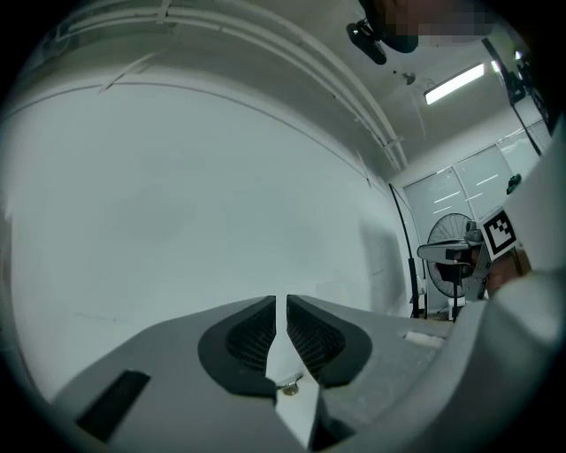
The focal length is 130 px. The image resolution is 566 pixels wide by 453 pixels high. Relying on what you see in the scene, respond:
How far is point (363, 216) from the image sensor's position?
1.08 meters

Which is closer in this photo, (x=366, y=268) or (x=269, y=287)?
(x=269, y=287)

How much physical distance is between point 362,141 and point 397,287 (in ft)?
8.40

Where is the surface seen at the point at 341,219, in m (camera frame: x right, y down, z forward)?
(0.396, -0.045, 0.856)

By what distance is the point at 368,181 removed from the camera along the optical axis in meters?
1.52

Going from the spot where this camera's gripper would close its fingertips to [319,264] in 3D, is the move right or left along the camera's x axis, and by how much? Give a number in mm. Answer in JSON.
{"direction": "right", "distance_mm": 172}

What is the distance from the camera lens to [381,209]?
150.6 cm

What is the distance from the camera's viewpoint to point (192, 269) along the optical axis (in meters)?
0.35

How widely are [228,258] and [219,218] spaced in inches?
5.63

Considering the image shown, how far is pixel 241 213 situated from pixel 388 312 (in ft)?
5.07

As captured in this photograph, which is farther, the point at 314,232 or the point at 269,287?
the point at 314,232

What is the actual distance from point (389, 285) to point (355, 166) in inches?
54.26

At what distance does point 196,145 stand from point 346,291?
3.425ft

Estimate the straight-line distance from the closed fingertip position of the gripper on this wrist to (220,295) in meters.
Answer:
0.36

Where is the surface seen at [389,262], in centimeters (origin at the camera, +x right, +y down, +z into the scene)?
(116.8, 39.3, 121.3)

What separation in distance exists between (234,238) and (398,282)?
190.4 cm

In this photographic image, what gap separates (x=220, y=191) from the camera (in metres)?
0.46

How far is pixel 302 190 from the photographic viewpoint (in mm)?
714

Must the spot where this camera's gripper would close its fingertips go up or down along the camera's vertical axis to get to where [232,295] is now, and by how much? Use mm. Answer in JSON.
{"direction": "down", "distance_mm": 167}

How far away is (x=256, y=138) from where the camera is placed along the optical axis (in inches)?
25.38

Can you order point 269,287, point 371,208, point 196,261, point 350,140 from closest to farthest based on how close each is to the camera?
point 196,261, point 269,287, point 371,208, point 350,140

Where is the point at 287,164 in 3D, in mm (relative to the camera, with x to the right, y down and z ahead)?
(28, -356, 720)

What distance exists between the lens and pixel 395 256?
140.4 cm

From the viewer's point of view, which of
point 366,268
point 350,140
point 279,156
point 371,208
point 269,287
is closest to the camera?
point 269,287

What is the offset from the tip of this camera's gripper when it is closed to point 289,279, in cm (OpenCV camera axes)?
(1.9, 15.9, 40.6)

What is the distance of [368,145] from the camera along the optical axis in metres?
2.19

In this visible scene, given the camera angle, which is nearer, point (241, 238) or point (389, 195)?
point (241, 238)
